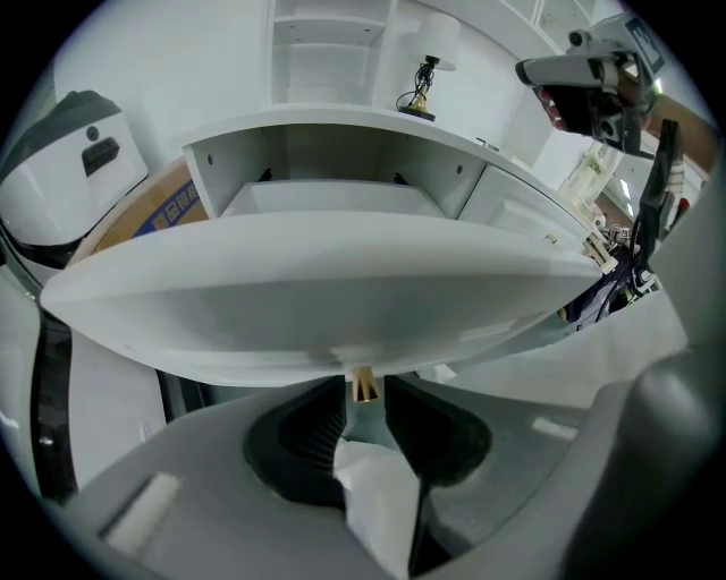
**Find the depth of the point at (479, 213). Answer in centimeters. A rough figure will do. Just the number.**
23

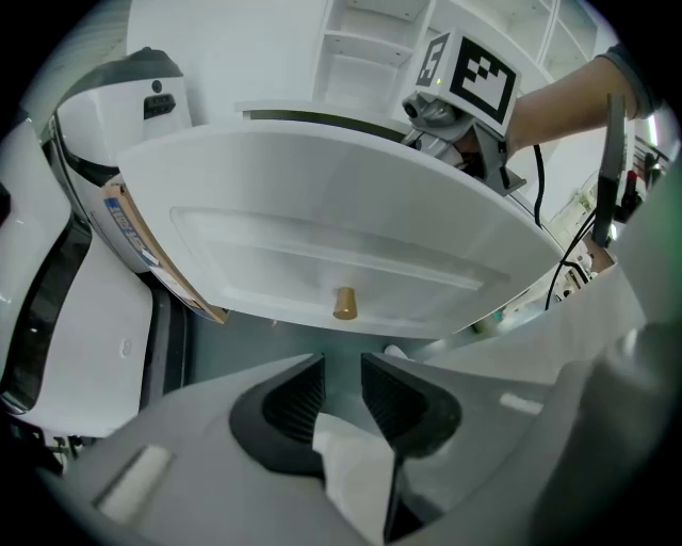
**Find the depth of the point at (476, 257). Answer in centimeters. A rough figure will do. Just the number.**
9

